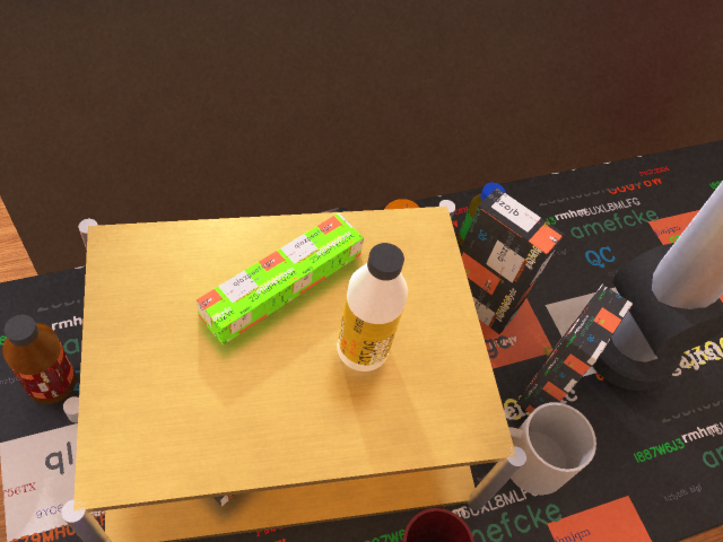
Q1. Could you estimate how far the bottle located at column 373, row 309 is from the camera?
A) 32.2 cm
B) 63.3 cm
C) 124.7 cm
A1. B

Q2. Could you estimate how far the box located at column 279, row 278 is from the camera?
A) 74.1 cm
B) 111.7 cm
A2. A

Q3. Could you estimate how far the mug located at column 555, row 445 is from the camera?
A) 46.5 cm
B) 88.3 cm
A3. B

